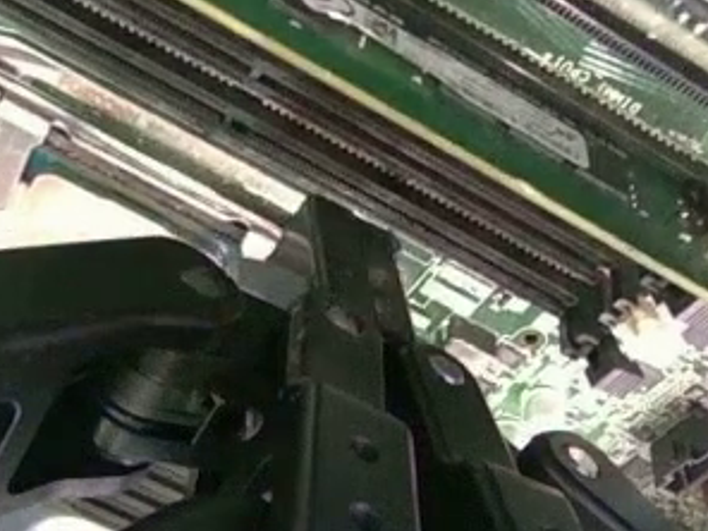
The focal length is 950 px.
### How far from the camera would you say point (41, 20) is?
[A] 154 millimeters
[B] 84 millimeters
[A] 154 millimeters

### How far from the camera would you say point (462, 328) is?
[A] 188 millimeters
[B] 50 millimeters
[C] 97 millimeters
[D] 26 millimeters
[A] 188 millimeters

### How far from the camera would you say point (218, 307) is?
[A] 202 millimeters
[B] 67 millimeters
[C] 116 millimeters
[C] 116 millimeters

### How far from the camera would you say point (630, 336) is?
[A] 166 millimeters
[B] 335 millimeters
[A] 166 millimeters

### How far from the camera would you say point (536, 29) is?
[A] 151 millimeters
[B] 50 millimeters
[C] 262 millimeters
[D] 87 millimeters
[A] 151 millimeters

### How far from the camera would you say point (357, 111) is?
[A] 157 millimeters
[B] 100 millimeters
[A] 157 millimeters

### Depth to point (374, 113), please.
[A] 245 millimeters
[B] 159 millimeters
[B] 159 millimeters

